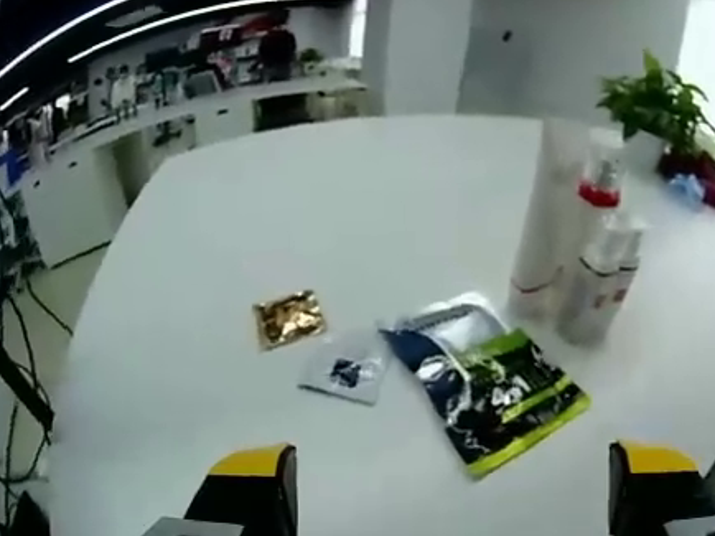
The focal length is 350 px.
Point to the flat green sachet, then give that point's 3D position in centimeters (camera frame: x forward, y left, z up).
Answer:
(486, 386), at (23.9, -9.5, -8.9)

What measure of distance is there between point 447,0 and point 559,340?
2886 mm

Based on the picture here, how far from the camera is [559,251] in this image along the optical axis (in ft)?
0.873

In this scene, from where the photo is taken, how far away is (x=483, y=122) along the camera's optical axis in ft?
3.505

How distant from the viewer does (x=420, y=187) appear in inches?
22.24

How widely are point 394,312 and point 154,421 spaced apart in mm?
241

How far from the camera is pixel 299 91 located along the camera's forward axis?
2287 millimetres

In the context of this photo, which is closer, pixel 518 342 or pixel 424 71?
pixel 518 342

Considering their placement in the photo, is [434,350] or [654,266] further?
[654,266]

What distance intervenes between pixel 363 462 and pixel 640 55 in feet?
8.917

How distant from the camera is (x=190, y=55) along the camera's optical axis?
3.535 metres

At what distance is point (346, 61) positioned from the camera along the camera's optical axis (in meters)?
4.301

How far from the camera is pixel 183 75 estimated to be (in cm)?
360.9

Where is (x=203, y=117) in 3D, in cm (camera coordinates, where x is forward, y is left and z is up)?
(197.1, 105.1, 96.6)

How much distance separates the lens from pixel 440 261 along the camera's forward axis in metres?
0.385

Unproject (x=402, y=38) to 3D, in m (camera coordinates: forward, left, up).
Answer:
(2.255, -0.231, 1.762)

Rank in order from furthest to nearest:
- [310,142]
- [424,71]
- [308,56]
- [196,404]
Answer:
[308,56]
[424,71]
[310,142]
[196,404]

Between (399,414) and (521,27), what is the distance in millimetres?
3314
